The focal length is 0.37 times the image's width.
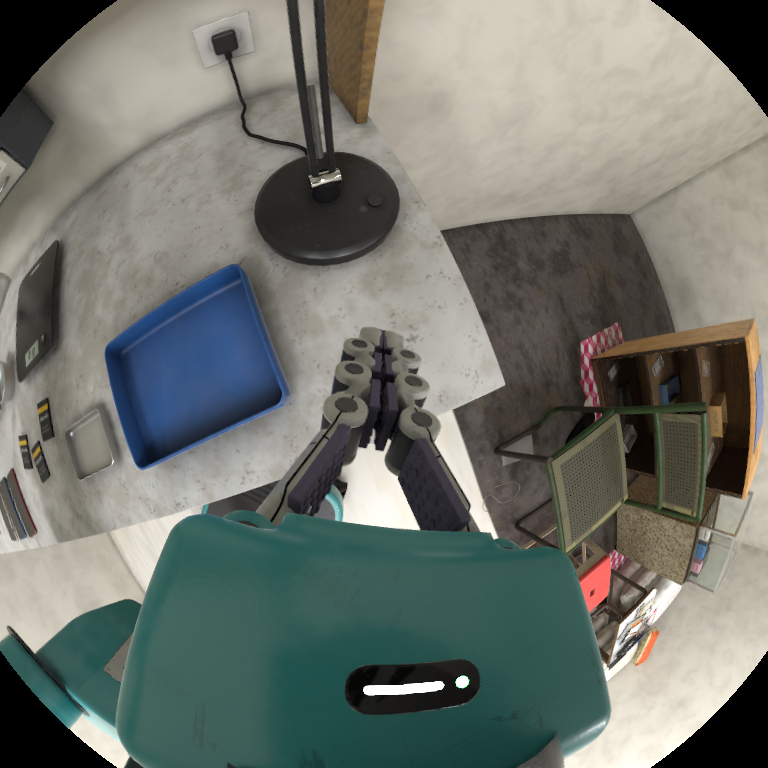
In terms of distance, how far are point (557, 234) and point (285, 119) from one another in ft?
5.227

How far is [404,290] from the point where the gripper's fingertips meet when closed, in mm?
165

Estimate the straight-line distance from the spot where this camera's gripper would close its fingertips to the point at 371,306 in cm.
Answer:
14.9

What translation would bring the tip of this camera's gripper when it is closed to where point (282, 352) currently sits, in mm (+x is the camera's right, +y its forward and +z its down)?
(-99, 120, -19)

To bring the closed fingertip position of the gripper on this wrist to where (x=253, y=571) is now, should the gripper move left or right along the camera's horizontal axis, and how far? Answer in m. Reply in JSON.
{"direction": "left", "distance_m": 0.016}

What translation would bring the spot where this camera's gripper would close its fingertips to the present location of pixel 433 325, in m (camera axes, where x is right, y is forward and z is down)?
(0.055, 0.141, -0.049)

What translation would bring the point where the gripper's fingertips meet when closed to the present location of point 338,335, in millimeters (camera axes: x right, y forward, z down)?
(-43, 128, -36)

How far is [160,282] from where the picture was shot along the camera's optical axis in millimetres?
251

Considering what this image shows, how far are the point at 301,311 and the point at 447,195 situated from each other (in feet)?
3.009

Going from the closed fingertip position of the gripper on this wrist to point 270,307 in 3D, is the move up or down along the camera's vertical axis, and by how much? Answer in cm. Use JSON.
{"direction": "up", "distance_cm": 6.7}

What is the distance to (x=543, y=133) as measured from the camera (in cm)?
53.8

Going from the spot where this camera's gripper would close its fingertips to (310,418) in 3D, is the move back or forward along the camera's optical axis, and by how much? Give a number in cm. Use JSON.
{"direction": "forward", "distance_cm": 12.2}

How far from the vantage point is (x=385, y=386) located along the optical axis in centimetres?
11.3

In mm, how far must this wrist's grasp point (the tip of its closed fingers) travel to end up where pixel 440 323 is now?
164

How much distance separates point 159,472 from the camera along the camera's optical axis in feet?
0.804

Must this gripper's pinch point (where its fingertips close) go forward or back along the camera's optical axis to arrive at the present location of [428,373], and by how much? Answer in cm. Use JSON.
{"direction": "forward", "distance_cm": 13.9}

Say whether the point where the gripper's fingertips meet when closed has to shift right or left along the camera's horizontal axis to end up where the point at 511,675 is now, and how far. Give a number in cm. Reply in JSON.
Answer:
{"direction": "right", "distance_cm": 2.2}

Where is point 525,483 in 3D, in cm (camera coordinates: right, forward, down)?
(68.1, 118.1, 47.9)

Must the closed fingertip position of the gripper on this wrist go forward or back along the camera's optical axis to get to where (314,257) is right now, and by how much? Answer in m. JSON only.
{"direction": "forward", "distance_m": 0.112}

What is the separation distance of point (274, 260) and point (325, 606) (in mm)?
312
